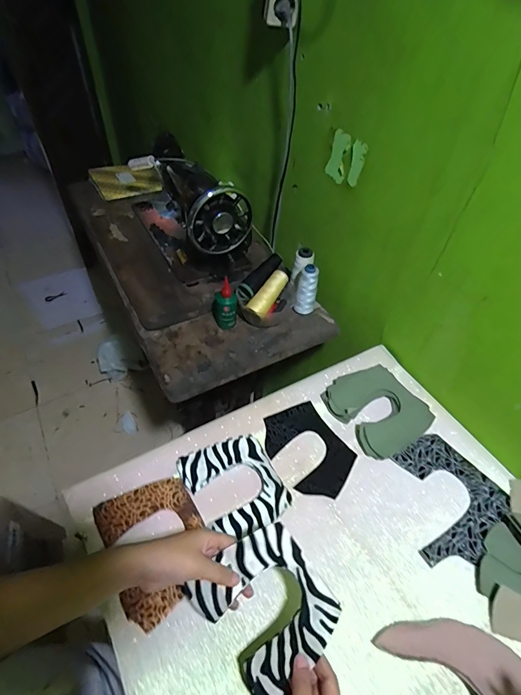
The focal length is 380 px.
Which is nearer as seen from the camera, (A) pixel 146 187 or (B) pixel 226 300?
(B) pixel 226 300

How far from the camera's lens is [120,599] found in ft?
1.516

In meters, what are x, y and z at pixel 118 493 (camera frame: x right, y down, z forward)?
(-0.207, 0.214, 0.550)

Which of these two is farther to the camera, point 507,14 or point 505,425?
point 505,425

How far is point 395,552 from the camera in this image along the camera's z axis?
0.520 meters

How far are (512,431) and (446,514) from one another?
0.545ft

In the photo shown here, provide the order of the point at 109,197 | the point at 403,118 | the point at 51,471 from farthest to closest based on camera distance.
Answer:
the point at 51,471
the point at 109,197
the point at 403,118

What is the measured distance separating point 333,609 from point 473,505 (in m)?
0.291

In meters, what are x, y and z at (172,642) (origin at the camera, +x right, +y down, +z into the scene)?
(-0.105, 0.351, 0.447)

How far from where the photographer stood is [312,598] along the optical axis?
0.415 meters

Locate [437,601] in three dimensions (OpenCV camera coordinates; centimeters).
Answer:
(22.6, 32.4, 48.0)

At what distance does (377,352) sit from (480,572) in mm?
377

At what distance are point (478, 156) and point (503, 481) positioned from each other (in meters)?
0.478

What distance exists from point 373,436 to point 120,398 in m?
1.131

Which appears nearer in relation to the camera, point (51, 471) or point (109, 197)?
point (109, 197)

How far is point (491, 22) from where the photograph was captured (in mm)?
415

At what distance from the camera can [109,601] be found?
45.7 cm

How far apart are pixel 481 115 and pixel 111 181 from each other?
975mm

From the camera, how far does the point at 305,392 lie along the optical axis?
0.662 metres

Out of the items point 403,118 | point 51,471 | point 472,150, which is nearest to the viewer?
point 472,150

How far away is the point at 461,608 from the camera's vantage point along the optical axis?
18.66 inches

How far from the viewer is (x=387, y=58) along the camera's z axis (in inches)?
21.64

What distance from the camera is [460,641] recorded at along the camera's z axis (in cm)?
45.1
